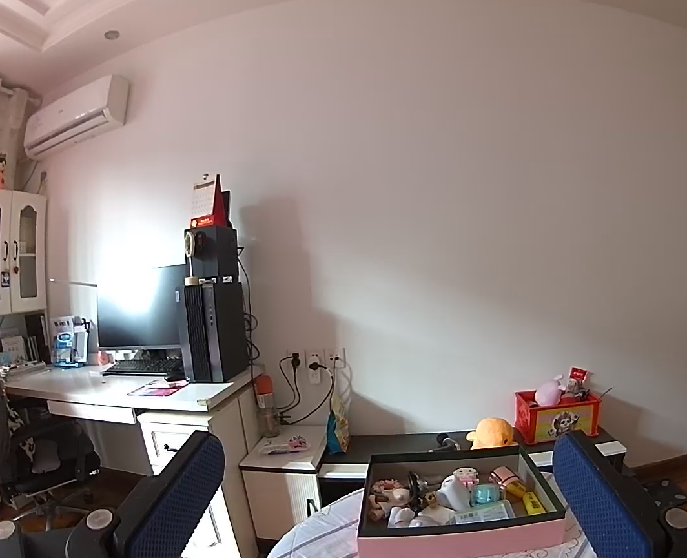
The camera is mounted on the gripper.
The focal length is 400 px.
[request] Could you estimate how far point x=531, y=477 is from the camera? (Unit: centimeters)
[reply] Roughly 54.7 cm from the viewpoint.
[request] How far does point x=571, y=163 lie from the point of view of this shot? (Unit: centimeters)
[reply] It's about 155.7 cm away.
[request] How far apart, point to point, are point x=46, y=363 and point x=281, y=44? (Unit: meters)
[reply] Just about 2.198 m.
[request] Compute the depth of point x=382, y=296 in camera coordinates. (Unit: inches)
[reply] Its depth is about 65.3 in.
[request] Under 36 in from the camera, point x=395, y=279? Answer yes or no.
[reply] no
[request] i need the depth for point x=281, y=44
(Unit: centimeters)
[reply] 177.2 cm or so.
